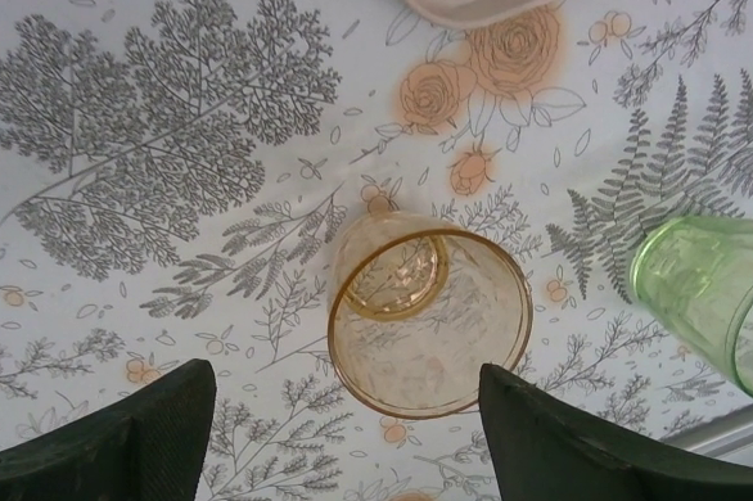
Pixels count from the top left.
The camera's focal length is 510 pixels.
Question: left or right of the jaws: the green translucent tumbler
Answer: Right.

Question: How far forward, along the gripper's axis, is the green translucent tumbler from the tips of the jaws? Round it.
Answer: Around 8 cm.

